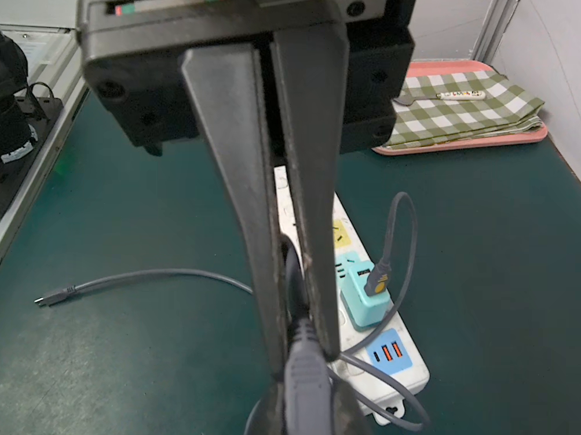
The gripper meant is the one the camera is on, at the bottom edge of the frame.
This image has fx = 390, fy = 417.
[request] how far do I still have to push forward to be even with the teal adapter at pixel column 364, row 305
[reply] 20.4 cm
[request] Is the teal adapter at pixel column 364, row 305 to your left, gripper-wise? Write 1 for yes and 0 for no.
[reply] 0
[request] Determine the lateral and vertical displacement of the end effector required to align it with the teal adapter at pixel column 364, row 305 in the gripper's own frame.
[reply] right by 5.3 cm, down by 15.5 cm
